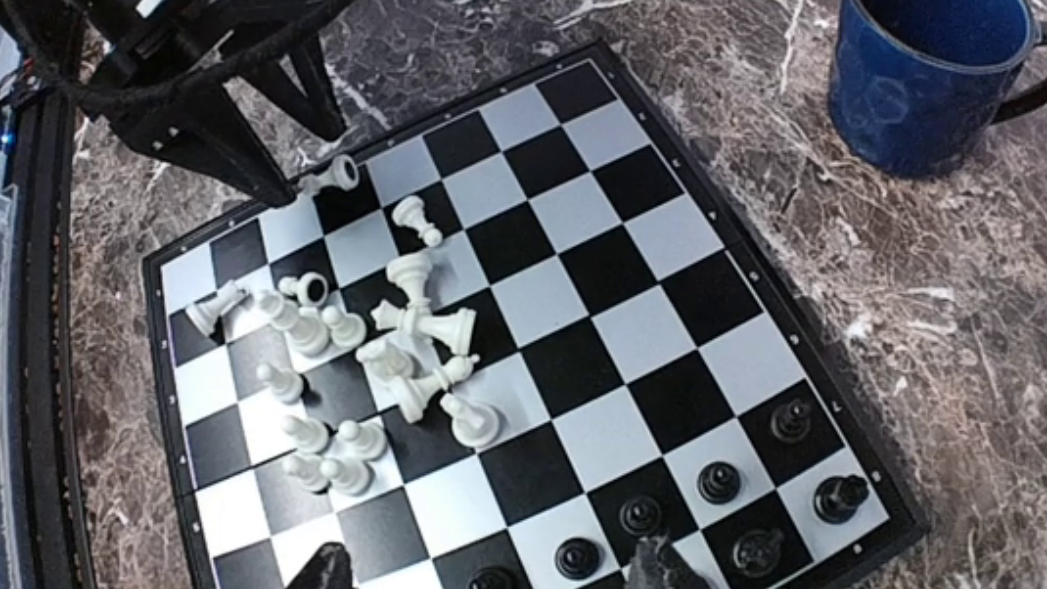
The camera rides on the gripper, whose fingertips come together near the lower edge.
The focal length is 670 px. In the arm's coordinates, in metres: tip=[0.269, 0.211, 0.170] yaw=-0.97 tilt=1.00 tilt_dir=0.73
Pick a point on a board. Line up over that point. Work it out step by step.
Board: pixel (640, 341)
Spot straight below the gripper: (576, 587)
Gap right in the image ~ 0.029 m
Gap up in the image ~ 0.094 m
Image right, in the arm's axes = (cos(yaw), sin(yaw)) = (cos(-0.97), sin(-0.97)) = (0.565, -0.825)
Image up, in the arm's axes = (-sin(yaw), cos(yaw)) = (0.825, 0.565)
Move = gap right * image right + gap up * image up = 0.029 * (0.565, -0.825) + 0.094 * (0.825, 0.565) = (0.094, 0.029) m
Target = tip + move = (0.269, 0.211) + (0.094, 0.029) = (0.363, 0.240) m
Distance to move = sqrt(0.094**2 + 0.029**2) = 0.098 m
Lined up to begin with (within 0.02 m)? 0.098 >= 0.02, so no
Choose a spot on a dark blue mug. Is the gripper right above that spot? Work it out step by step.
Dark blue mug: pixel (936, 28)
Spot straight below the gripper: (576, 587)
Gap right in the image ~ 0.199 m
Gap up in the image ~ 0.223 m
Image right, in the arm's axes = (cos(yaw), sin(yaw)) = (cos(-0.97), sin(-0.97)) = (0.565, -0.825)
Image up, in the arm's axes = (-sin(yaw), cos(yaw)) = (0.825, 0.565)
Move = gap right * image right + gap up * image up = 0.199 * (0.565, -0.825) + 0.223 * (0.825, 0.565) = (0.296, -0.038) m
Target = tip + move = (0.269, 0.211) + (0.296, -0.038) = (0.565, 0.173) m
Distance to move = sqrt(0.296**2 + (-0.038)**2) = 0.298 m
Lined up (within 0.02 m)? 0.298 >= 0.02, so no
